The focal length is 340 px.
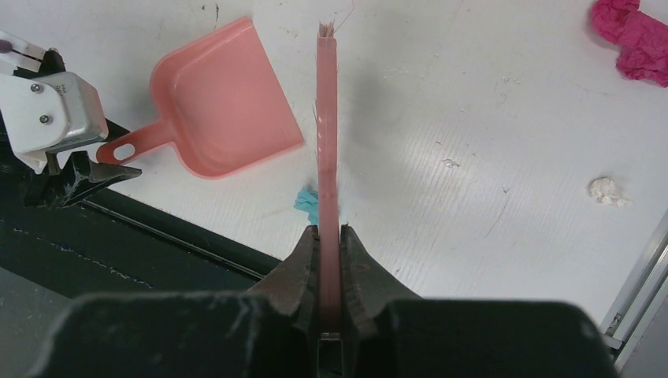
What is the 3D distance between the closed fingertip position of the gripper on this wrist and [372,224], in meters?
0.22

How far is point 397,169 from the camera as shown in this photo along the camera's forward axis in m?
0.35

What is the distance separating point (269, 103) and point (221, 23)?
9.9 cm

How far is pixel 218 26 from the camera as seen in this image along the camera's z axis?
0.36 meters

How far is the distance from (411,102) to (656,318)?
13.78 inches

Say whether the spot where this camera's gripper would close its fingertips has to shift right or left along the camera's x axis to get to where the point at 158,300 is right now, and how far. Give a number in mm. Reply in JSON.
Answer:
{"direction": "left", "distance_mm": 16}

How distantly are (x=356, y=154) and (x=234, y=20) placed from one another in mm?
191

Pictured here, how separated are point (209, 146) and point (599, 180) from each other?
402 millimetres

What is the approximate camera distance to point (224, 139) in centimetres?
37.6

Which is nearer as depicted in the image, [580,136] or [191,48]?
[580,136]

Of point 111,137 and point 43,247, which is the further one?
point 43,247

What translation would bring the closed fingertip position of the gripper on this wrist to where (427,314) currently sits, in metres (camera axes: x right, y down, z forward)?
(0.010, -0.006, -0.117)

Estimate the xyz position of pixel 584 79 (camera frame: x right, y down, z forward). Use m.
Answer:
(0.237, -0.104, 0.309)

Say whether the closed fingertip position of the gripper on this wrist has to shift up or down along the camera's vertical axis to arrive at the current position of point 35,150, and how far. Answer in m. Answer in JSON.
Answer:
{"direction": "up", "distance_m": 0.045}

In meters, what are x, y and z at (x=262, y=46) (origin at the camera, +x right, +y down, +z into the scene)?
(-0.071, -0.151, 0.354)

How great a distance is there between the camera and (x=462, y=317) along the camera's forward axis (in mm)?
32

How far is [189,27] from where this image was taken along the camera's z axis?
364 millimetres

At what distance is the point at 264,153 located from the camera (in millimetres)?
371

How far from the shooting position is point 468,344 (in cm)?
3.0

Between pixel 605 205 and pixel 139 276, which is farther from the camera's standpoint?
pixel 139 276

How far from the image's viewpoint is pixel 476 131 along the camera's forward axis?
331 millimetres

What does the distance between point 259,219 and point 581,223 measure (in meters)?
0.33

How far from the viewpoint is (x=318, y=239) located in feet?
0.39

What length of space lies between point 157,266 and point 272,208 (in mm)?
171

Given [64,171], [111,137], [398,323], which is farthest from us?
[111,137]

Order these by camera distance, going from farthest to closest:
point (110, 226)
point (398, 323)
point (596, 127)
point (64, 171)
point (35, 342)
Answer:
point (35, 342)
point (110, 226)
point (596, 127)
point (64, 171)
point (398, 323)

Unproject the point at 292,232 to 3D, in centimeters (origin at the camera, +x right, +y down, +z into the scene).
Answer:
(-4.3, 4.7, 37.8)
